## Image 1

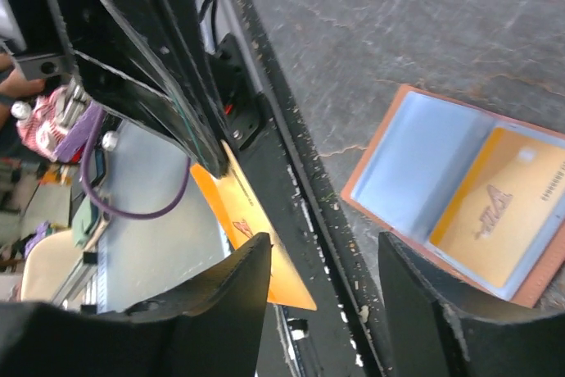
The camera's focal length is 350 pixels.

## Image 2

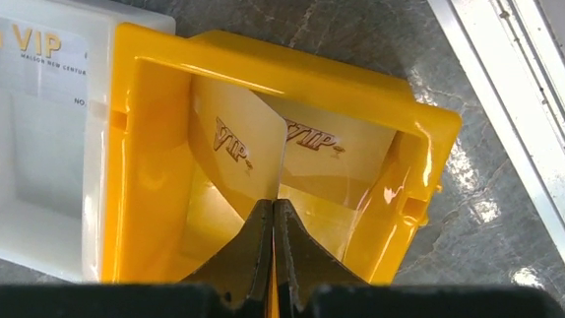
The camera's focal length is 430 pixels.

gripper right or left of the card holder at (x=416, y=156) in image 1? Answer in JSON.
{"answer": "left"}
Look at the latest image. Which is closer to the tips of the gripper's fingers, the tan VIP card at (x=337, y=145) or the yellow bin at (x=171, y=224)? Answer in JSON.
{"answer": "tan VIP card"}
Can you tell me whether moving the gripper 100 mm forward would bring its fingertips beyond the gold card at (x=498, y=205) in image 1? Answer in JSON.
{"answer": true}
